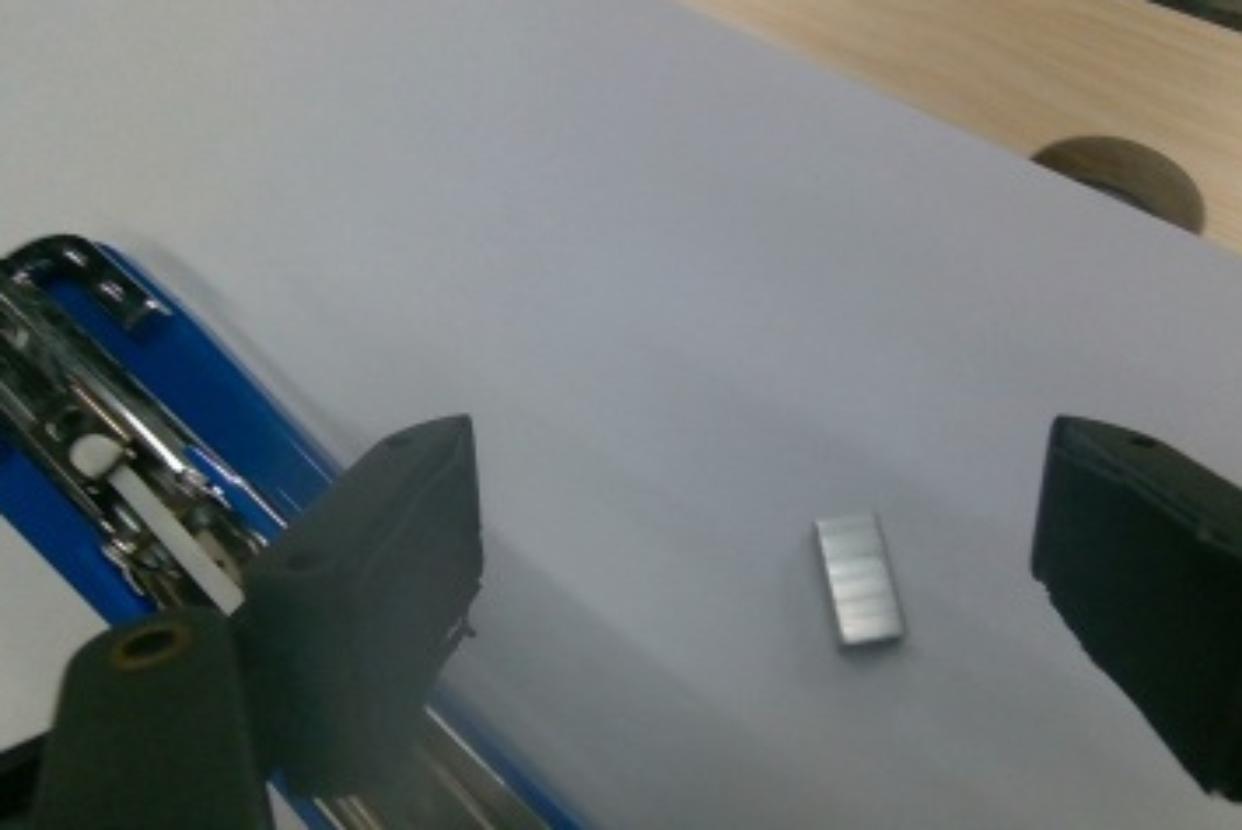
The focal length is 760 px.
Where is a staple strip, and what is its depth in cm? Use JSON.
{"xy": [858, 579], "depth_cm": 14.5}
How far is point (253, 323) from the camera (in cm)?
19.2
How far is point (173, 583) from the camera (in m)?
0.129
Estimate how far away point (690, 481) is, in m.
0.163
